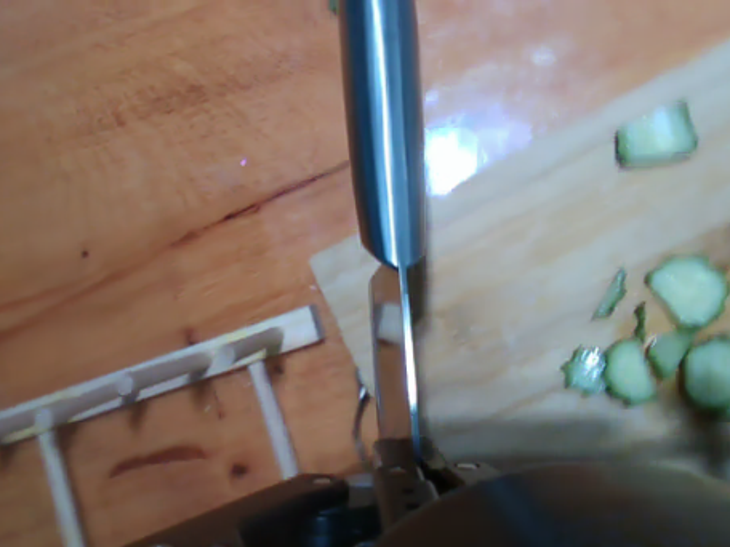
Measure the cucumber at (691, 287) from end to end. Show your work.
Physical size ≈ 3.4 cm
Opposite edges: (669, 258), (715, 319)
Size in the image = √((715 - 669)² + (319 - 258)²) = 76 px
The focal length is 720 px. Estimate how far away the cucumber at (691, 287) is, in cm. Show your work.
Distance = focal length × physical size / size in the image = 720 × 3.4 / 76 = 32.2 cm
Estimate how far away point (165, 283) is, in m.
0.416
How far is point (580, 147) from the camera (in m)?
0.347
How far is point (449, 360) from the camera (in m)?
0.362
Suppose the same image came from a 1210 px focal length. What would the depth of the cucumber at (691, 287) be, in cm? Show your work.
Distance = focal length × physical size / size in the image = 1210 × 3.4 / 76 = 54.1 cm
